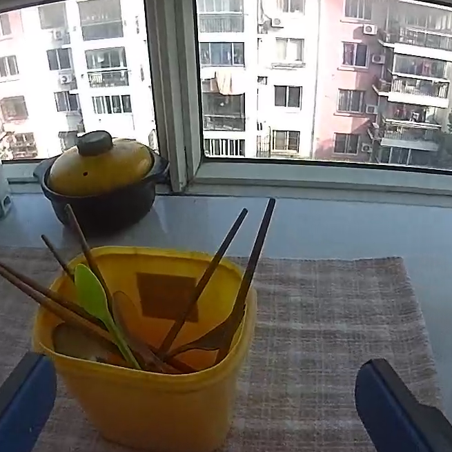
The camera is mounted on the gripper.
Operator: Looking at this picture, how long is the yellow lid?
Robot: 5.6 inches
Operator: Give me the depth of the yellow lid.
Robot: 21.1 inches
Operator: how far apart the yellow lid near (100,163) and the brown wooden stick near (199,288)
Robot: 11.6 inches
